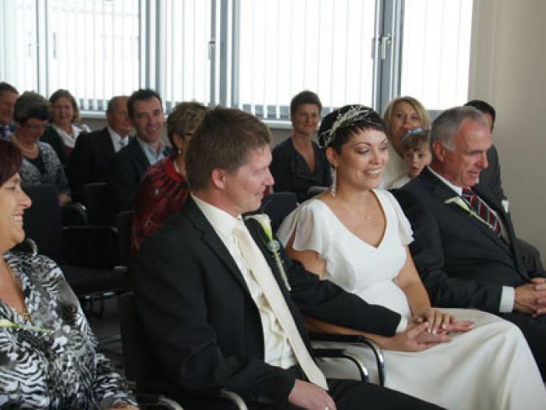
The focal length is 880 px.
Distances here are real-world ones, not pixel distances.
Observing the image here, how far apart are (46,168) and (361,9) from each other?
8.55 ft

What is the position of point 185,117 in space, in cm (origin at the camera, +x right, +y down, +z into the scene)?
(-39, -39, 396)

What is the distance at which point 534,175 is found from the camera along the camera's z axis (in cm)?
572

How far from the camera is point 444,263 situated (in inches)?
123

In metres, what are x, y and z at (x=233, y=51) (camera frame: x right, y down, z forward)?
(-0.34, -1.29, 7.47)

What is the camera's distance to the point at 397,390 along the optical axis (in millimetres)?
2492

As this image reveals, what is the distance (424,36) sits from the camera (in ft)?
20.4

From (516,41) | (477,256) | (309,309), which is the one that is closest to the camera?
(309,309)

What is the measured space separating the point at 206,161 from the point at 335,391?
69cm

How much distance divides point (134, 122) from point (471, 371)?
3.25m

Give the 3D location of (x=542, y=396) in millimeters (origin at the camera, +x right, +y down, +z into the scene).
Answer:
(763, 544, 2533)

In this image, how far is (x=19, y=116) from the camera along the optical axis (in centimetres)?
545

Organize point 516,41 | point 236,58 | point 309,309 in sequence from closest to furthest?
point 309,309, point 516,41, point 236,58

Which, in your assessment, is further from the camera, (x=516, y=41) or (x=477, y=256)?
(x=516, y=41)

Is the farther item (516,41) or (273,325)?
(516,41)

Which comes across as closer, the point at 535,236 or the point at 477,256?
the point at 477,256

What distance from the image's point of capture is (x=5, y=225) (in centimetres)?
187

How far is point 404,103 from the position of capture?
4.88m

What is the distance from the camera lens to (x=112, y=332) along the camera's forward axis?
5100mm

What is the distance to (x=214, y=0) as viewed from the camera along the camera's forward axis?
750 centimetres

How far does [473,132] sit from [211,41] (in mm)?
4776

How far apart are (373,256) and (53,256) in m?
2.05

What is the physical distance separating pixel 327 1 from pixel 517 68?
65.4 inches
